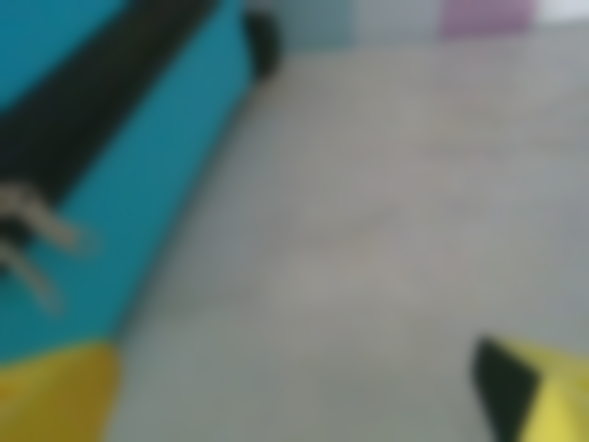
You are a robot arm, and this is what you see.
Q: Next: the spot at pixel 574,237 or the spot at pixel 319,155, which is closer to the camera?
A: spot at pixel 574,237
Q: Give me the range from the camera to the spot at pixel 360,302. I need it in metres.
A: 0.190
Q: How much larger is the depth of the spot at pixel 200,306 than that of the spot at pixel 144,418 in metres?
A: 0.037
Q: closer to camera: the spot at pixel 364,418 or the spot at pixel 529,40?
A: spot at pixel 364,418
